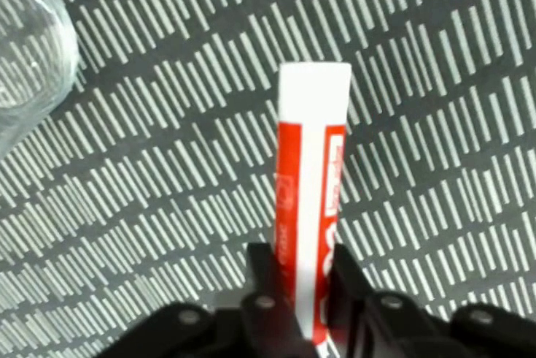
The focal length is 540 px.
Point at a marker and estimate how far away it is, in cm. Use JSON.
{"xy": [310, 183], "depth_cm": 14.0}
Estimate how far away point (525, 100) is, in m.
0.221
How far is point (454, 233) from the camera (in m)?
0.258
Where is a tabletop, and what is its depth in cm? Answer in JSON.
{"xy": [165, 190], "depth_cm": 27.9}
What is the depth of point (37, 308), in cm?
34.8
